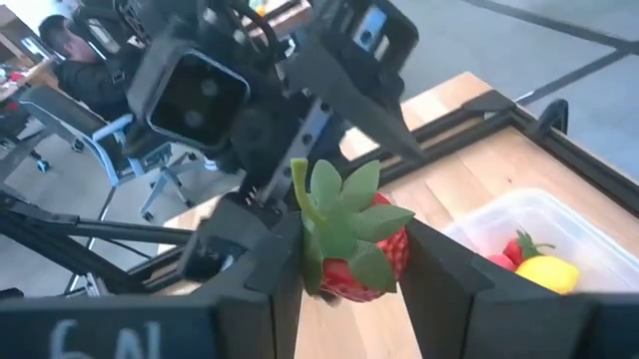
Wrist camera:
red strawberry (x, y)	(371, 261)
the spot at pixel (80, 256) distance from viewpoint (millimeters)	510
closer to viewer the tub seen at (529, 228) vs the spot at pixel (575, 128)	tub seen at (529, 228)
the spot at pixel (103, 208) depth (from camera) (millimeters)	2533
